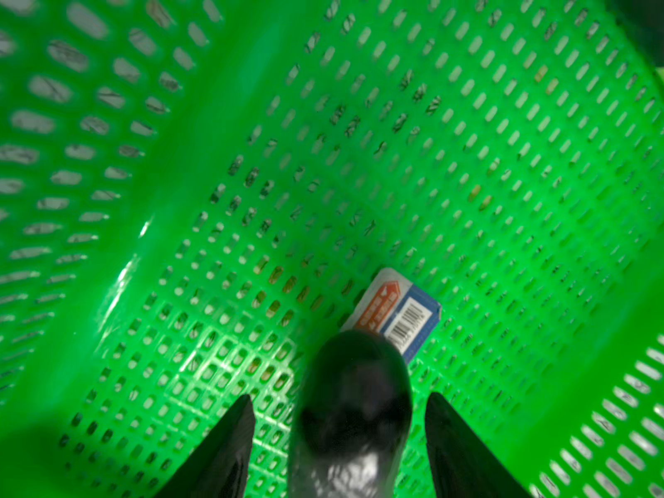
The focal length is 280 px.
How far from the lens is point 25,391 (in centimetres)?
10.2

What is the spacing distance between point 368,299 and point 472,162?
66 mm

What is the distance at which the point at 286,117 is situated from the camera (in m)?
0.098

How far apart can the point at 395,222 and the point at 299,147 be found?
0.150 ft

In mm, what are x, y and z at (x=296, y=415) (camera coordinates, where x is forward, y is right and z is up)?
(97, -12, -54)

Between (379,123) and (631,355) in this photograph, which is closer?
(379,123)

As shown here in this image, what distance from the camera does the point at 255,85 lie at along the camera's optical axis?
95 mm

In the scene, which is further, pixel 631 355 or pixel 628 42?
pixel 631 355

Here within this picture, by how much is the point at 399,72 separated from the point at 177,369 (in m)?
0.137

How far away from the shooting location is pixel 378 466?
0.278 feet

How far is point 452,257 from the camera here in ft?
0.384

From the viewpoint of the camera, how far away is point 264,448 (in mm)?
128

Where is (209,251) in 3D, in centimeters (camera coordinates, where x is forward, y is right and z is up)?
(10.6, -4.6, -0.1)

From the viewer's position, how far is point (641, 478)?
0.376 ft

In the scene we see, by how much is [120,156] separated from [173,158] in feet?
0.048

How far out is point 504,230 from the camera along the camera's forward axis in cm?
11.7
